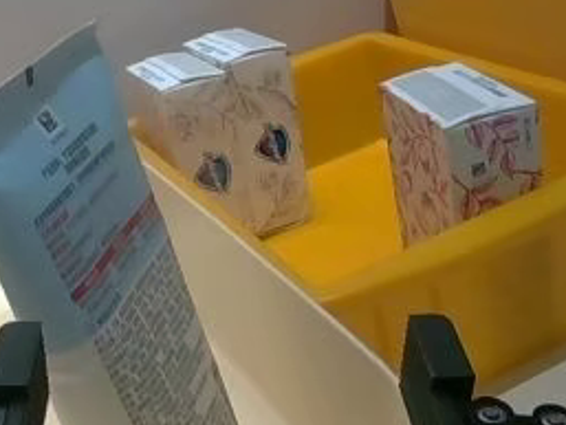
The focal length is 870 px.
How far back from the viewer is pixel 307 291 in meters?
0.287

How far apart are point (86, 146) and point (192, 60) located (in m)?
0.228

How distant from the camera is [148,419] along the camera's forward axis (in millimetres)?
233

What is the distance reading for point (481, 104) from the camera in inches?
12.43

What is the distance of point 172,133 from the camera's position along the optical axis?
1.382 feet

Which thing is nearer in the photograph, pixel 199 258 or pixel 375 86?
pixel 199 258

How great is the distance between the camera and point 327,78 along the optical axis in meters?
0.524

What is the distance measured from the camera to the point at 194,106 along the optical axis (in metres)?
0.421

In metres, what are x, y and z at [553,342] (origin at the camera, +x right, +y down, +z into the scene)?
(0.105, 0.051, 0.352)

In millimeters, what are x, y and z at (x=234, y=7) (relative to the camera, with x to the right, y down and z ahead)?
(-29, -120, 504)

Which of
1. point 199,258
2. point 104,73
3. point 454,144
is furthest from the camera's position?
point 199,258

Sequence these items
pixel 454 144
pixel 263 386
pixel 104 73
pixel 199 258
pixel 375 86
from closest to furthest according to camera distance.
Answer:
pixel 104 73, pixel 454 144, pixel 263 386, pixel 199 258, pixel 375 86

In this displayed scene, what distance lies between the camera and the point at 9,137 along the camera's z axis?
0.669 ft

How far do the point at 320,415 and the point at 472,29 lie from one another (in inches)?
9.83

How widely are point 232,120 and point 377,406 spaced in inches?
8.58

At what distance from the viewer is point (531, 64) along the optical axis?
43.2cm

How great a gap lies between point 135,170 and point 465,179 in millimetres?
127

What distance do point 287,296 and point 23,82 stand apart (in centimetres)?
11.7

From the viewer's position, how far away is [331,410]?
0.281 metres

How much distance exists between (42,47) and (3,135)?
0.275 metres

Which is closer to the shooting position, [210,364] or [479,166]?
[210,364]

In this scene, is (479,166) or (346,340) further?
(479,166)

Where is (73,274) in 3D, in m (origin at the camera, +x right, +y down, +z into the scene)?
(-0.052, 0.015, 0.212)
